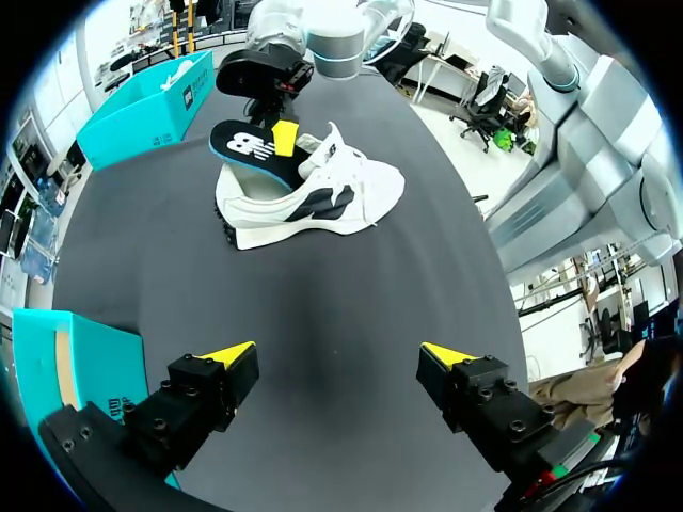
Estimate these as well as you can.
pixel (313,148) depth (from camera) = 260 millimetres
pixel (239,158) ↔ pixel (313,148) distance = 106 millimetres
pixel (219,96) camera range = 449 millimetres
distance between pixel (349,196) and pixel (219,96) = 551 millimetres
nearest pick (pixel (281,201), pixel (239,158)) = Pixel (239,158)
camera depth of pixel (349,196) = 294 millimetres
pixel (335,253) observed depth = 322 millimetres
